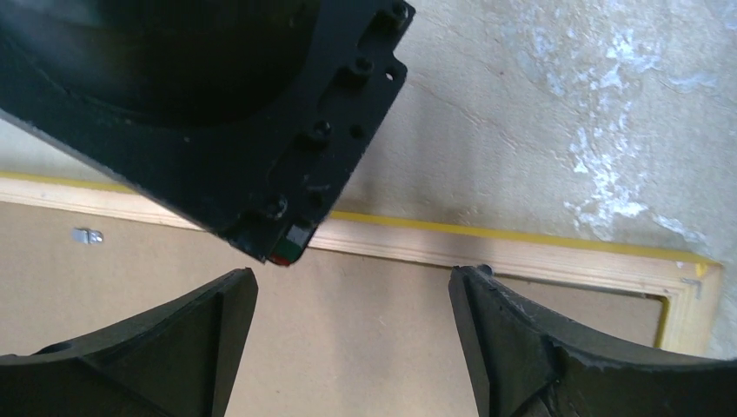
the small metal clip seen at x=88, y=235 or the backing board seen at x=348, y=348 closer to end-of-arm tool: The backing board.
